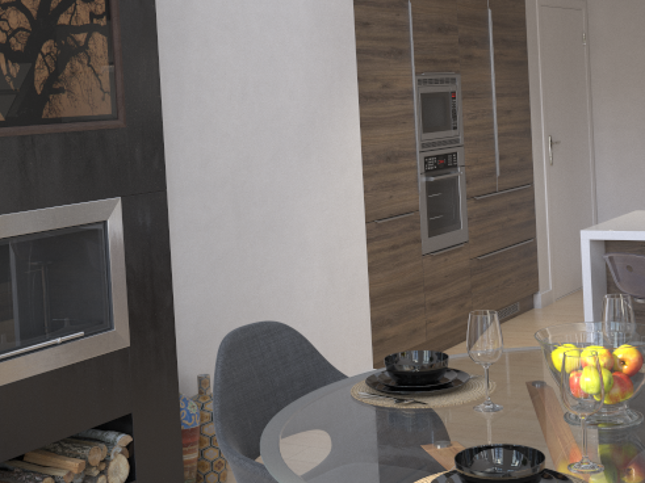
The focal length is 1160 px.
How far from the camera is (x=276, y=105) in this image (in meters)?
5.28

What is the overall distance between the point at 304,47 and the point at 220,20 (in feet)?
2.13

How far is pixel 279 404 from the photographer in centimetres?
320

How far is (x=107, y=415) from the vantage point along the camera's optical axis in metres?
3.94

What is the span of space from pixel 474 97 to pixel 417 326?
1517mm

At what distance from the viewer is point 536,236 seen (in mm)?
7884

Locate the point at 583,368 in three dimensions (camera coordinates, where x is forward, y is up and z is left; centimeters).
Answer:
(219, -23, -49)

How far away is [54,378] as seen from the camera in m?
3.74

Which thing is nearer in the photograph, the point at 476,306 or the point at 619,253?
the point at 619,253

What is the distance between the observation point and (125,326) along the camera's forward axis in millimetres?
3997

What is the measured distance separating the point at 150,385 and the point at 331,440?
172cm

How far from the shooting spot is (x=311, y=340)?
5.57m

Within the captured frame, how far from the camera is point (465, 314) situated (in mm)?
6962

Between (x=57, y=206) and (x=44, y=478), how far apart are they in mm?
857

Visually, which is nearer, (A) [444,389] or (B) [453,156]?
(A) [444,389]

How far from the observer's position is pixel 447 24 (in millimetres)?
6714

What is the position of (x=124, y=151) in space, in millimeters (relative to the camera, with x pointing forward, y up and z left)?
(3970, 307, 676)

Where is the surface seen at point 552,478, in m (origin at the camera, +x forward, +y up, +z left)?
(2.12, -0.42, -0.41)

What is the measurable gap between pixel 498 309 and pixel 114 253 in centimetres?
397

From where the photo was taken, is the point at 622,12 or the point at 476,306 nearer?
the point at 476,306

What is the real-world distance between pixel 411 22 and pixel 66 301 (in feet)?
10.4

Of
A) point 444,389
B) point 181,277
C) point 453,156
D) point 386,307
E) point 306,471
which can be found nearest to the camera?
point 306,471

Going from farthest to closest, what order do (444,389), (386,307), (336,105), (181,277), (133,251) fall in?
(386,307) > (336,105) > (181,277) > (133,251) > (444,389)
